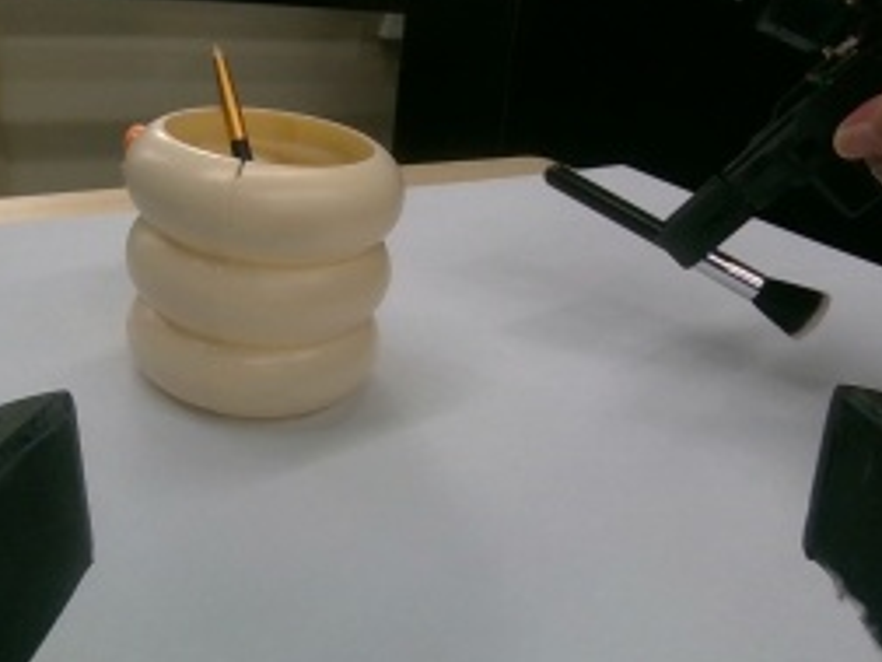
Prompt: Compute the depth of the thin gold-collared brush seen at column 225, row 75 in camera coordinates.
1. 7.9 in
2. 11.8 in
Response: 2. 11.8 in

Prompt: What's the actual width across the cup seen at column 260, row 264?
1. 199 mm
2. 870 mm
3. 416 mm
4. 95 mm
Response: 4. 95 mm

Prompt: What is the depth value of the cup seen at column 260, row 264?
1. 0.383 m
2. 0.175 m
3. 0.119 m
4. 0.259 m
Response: 4. 0.259 m

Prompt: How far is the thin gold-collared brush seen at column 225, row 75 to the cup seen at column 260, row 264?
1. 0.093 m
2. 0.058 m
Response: 1. 0.093 m

